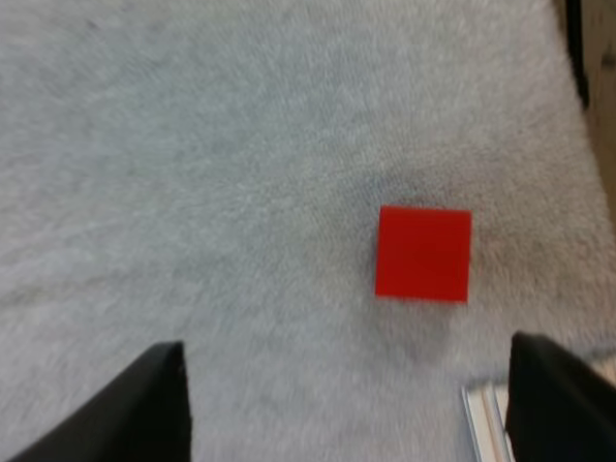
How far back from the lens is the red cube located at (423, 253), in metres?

The camera is 0.271 metres from the red cube located at (423, 253).

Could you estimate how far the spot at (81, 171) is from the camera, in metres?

About 0.329 metres.

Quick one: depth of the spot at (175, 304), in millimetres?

Somewhere near 319 millimetres.

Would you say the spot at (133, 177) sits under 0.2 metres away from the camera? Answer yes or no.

no

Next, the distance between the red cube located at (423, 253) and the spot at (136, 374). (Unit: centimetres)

18.9 centimetres or so.

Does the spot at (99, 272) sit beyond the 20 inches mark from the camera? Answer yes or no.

no

